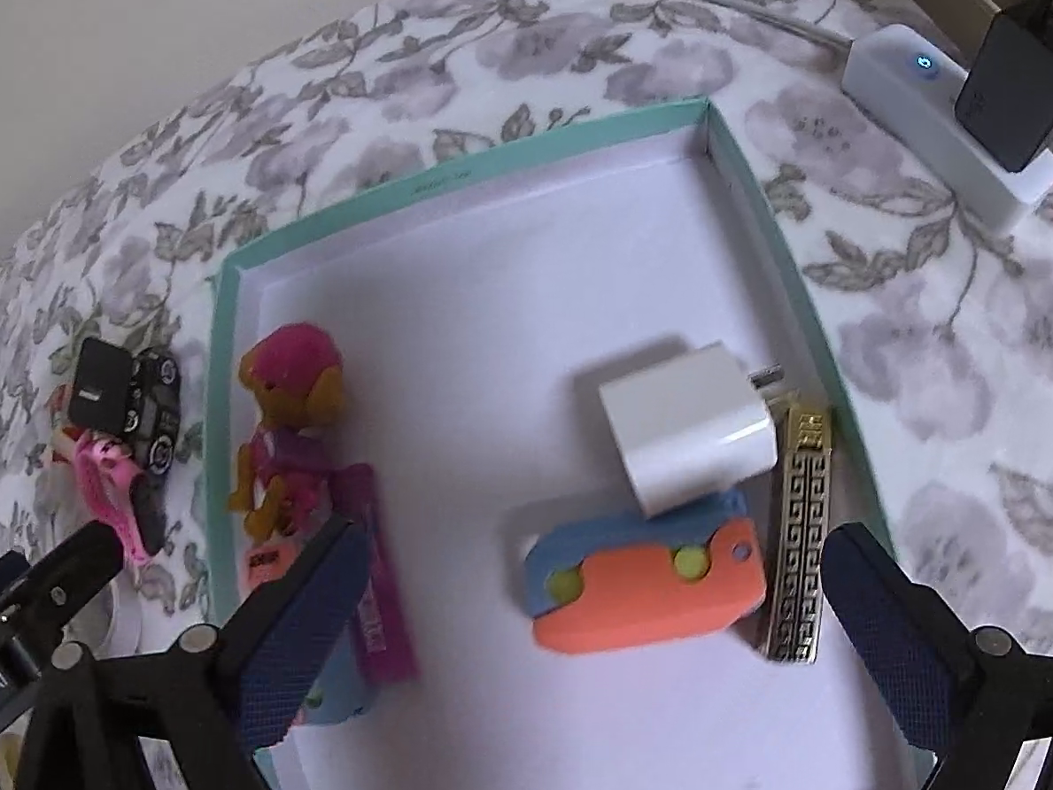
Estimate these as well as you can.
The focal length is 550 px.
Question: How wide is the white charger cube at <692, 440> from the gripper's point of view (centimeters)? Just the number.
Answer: 4.2

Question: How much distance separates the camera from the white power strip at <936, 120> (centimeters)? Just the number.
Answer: 18.9

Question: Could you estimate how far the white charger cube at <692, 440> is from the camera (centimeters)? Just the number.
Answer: 14.4

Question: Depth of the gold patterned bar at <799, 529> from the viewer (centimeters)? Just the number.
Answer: 14.6

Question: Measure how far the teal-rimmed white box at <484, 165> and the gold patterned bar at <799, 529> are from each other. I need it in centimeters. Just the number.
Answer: 17.7

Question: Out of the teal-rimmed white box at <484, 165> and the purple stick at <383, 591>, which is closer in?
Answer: purple stick

